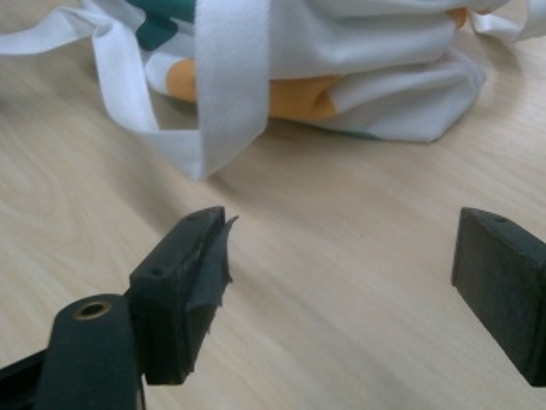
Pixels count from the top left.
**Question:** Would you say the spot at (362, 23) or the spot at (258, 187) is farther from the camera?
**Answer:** spot at (258, 187)

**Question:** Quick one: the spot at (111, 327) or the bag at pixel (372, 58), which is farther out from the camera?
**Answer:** bag at pixel (372, 58)

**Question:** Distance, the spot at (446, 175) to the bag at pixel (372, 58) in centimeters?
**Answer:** 7.7

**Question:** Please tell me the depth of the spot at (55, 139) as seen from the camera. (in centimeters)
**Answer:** 25.8

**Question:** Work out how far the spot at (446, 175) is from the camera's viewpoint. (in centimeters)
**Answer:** 19.9

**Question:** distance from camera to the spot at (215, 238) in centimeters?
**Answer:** 9.2

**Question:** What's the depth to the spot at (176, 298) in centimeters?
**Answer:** 6.9

